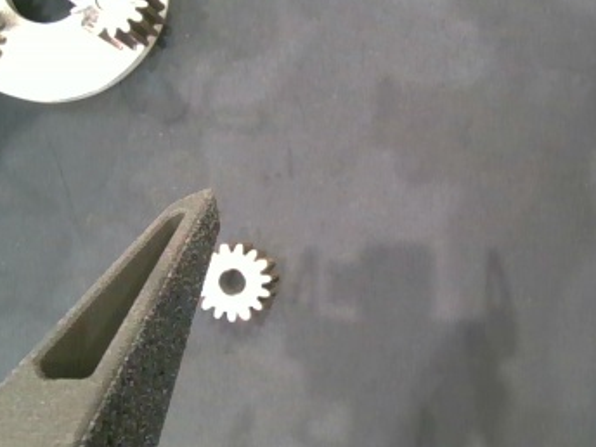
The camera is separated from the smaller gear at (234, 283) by 31.6 centimetres.
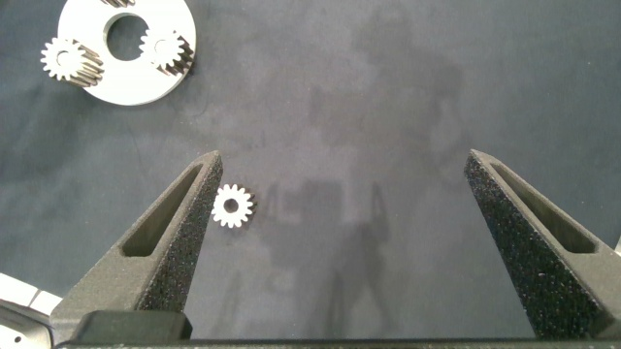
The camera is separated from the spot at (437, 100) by 32.5 centimetres.
